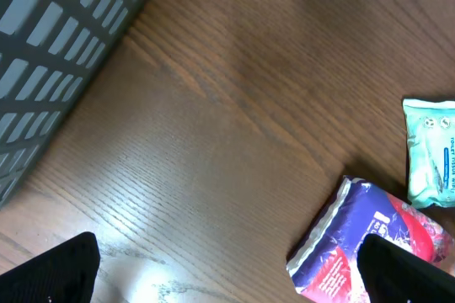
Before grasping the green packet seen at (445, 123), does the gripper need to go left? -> no
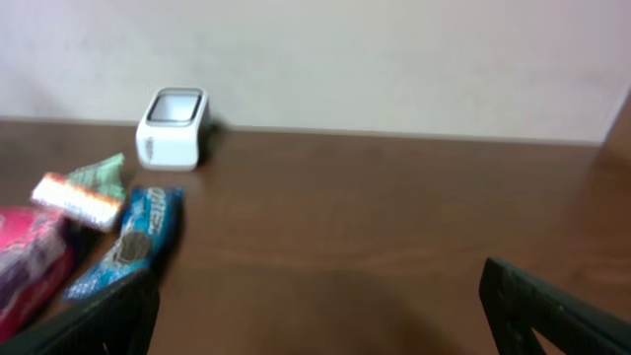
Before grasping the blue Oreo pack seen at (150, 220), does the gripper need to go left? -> yes
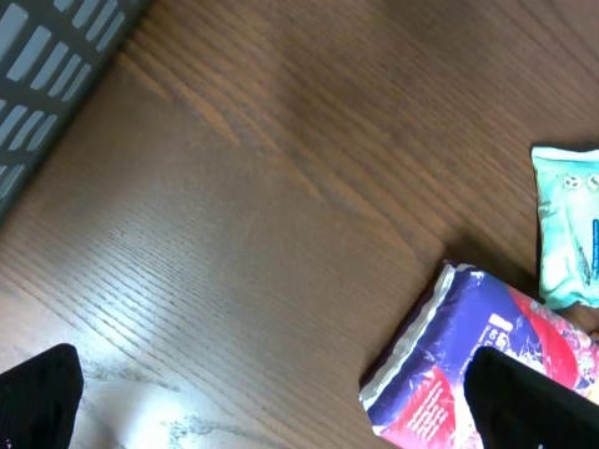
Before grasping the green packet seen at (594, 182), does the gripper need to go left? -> no
